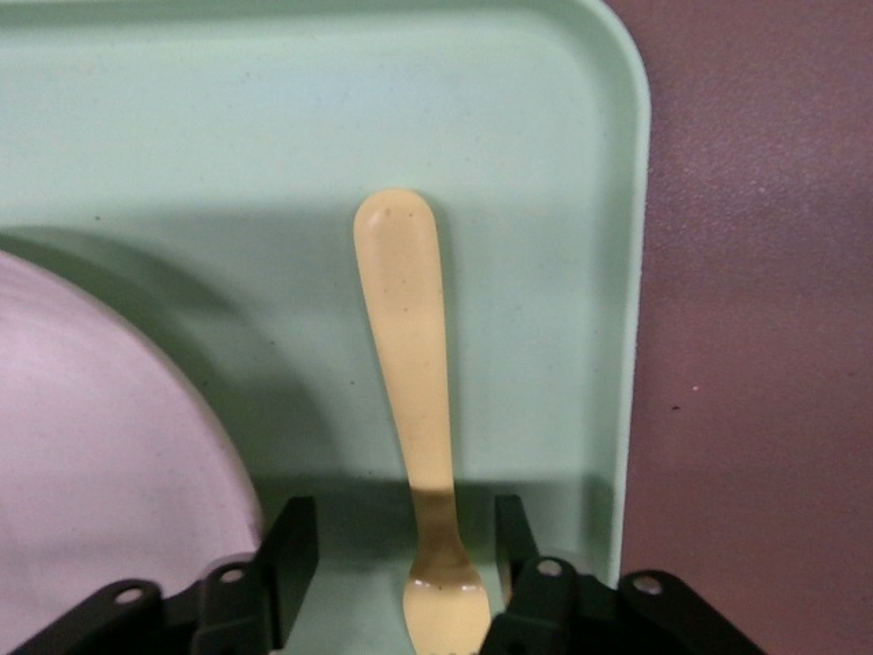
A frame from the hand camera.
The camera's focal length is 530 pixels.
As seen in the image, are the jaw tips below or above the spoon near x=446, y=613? above
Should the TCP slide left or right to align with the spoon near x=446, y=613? right
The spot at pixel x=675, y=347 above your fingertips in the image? yes
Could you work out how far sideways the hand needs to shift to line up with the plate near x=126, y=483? 8.6 centimeters left
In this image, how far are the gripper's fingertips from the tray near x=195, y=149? 12.4 centimeters
